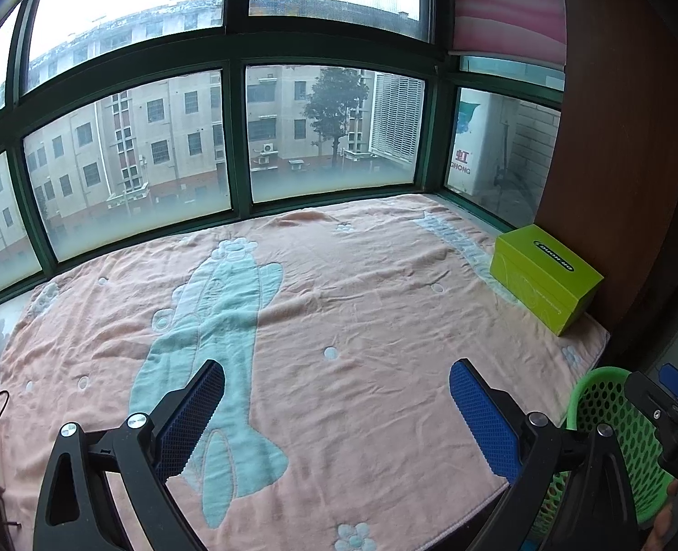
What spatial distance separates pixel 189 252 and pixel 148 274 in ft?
0.346

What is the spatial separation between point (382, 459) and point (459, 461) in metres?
0.086

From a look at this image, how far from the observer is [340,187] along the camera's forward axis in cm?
82.1

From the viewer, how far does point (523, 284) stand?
0.436m

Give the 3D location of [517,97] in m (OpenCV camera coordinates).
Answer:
(0.490, -0.491, 0.535)

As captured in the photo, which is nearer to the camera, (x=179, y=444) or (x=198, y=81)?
(x=179, y=444)

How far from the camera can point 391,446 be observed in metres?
0.253

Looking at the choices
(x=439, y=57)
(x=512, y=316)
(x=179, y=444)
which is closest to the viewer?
(x=179, y=444)

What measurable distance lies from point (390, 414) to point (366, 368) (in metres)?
0.071

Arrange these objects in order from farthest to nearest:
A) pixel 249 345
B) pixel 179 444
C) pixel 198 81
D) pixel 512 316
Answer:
pixel 198 81 → pixel 512 316 → pixel 249 345 → pixel 179 444

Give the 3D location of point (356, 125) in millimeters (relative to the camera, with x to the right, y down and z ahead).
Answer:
(52, -431, 725)

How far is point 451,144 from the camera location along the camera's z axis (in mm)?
837

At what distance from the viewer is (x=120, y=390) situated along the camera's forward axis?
27.2 centimetres

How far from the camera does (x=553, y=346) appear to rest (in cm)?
34.9

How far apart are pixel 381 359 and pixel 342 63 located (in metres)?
0.684

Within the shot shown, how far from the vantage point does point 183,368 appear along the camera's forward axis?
319 mm

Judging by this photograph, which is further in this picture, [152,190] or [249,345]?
[152,190]

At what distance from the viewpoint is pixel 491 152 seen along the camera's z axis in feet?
2.404

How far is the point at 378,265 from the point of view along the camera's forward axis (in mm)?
528

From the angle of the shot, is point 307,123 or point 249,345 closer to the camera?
point 249,345

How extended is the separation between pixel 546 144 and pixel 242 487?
94.3 cm

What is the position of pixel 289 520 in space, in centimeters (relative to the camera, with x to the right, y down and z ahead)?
(-4.5, 22.6, 18.3)

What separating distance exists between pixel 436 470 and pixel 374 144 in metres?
0.821
